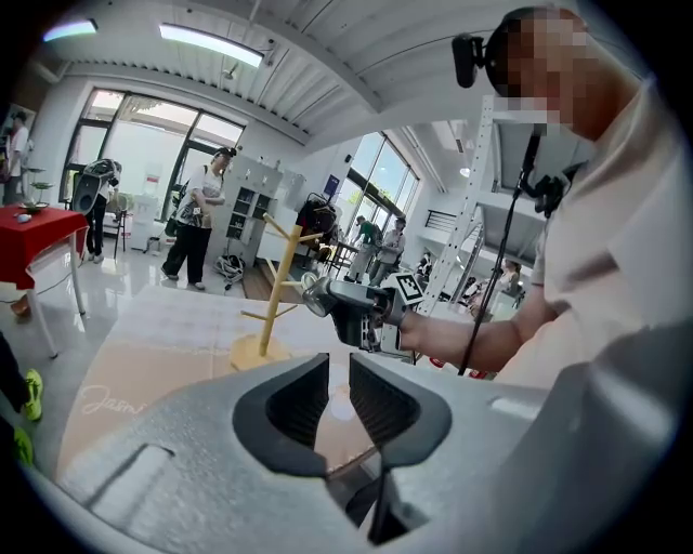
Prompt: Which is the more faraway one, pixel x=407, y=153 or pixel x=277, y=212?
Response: Pixel x=407, y=153

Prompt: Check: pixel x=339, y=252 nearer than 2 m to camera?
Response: No

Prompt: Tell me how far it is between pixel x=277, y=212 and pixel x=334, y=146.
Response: 2.12 m

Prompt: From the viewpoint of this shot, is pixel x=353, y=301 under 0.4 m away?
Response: Yes

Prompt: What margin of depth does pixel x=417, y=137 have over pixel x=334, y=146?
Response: 0.49 m

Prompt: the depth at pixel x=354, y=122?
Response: 1.74 m

